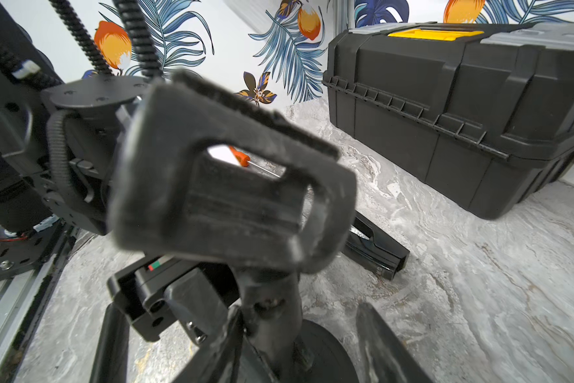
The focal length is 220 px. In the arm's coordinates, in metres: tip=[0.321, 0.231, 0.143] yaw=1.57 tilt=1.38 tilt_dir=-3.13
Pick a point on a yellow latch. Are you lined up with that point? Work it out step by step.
Yellow latch: pixel (439, 37)
Going straight down, the gripper lands at: (304, 317)
Gap right in the picture ~ 0.191 m
Gap up in the picture ~ 0.322 m
Picture right, in the arm's axes = (cos(yaw), sin(yaw)) = (cos(1.57), sin(1.57)) = (0.001, 1.000)
Picture up, in the arm's axes = (-sin(yaw), cos(yaw)) = (-1.000, 0.001)
Move = gap right * picture right + gap up * picture up = 0.191 * (0.001, 1.000) + 0.322 * (-1.000, 0.001) = (-0.322, 0.191) m
Goal = tip + move = (0.321, 0.231) + (-0.322, 0.191) = (-0.001, 0.422) m
Length of the move = sqrt((-0.322)**2 + 0.191**2) = 0.374 m
Lined up (within 0.02 m)? 0.374 >= 0.02, so no
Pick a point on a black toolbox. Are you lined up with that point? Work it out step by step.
Black toolbox: pixel (483, 105)
Going straight down, the gripper lands at: (304, 317)
Gap right in the picture ~ 0.200 m
Gap up in the picture ~ 0.207 m
Picture right, in the arm's axes = (cos(yaw), sin(yaw)) = (cos(1.57), sin(1.57)) = (0.001, 1.000)
Picture up, in the arm's axes = (-sin(yaw), cos(yaw)) = (-1.000, 0.001)
Move = gap right * picture right + gap up * picture up = 0.200 * (0.001, 1.000) + 0.207 * (-1.000, 0.001) = (-0.207, 0.200) m
Goal = tip + move = (0.321, 0.231) + (-0.207, 0.200) = (0.114, 0.431) m
Length of the move = sqrt((-0.207)**2 + 0.200**2) = 0.288 m
Lined up (within 0.02 m)? 0.288 >= 0.02, so no
